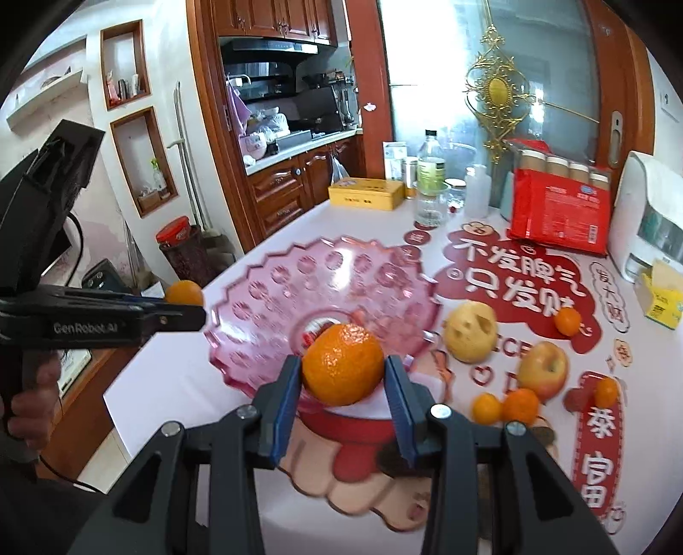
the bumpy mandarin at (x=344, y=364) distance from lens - 106 mm
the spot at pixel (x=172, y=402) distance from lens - 277 mm
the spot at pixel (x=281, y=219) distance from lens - 1554 mm
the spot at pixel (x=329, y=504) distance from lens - 184 mm
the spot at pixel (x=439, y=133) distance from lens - 590 mm
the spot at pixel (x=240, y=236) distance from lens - 1317 mm
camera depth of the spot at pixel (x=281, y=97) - 1741 mm
